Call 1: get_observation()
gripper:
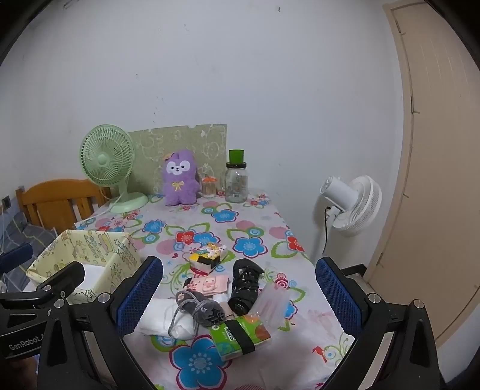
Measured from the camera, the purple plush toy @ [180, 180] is 64 cm away.
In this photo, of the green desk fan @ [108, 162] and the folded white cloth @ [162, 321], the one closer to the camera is the folded white cloth.
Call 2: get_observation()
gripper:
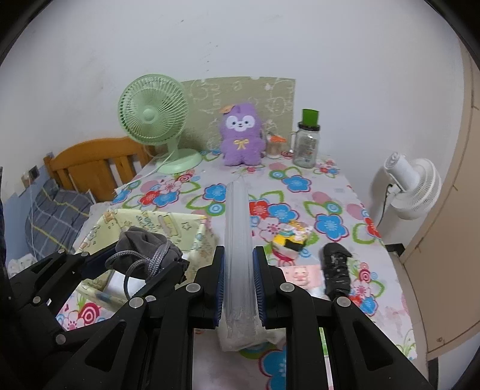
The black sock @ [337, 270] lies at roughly 25 cm from the camera.
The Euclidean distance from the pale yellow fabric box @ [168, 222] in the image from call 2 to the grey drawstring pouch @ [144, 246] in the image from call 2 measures 15 cm.
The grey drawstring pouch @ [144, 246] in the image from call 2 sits 13 cm from the camera.
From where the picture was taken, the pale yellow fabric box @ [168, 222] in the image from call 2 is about 27 cm away.
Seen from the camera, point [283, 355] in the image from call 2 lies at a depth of 18 cm.
